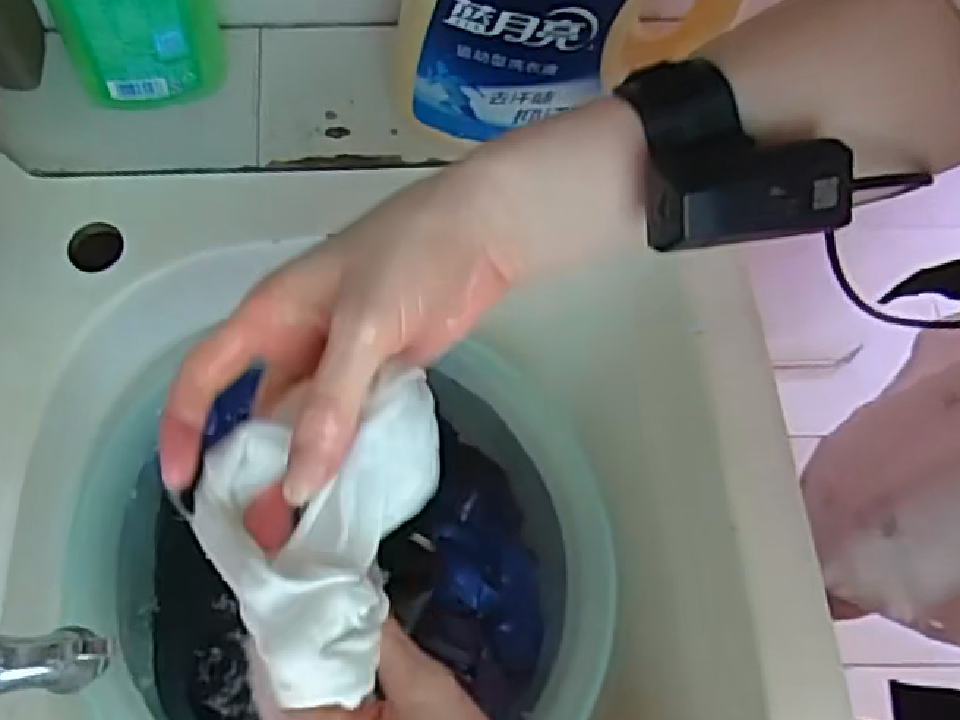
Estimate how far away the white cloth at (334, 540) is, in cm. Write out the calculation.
Edge pixels: (371, 400), (369, 698)
Actual size: about 10.6 cm
Size in pixels = sqrt((371 - 369)^2 + (698 - 400)^2) = 298 px
Focal length: about 880 px
Depth = focal length * actual size / size in pixels = 880 * 10.6 / 298 = 31.3 cm
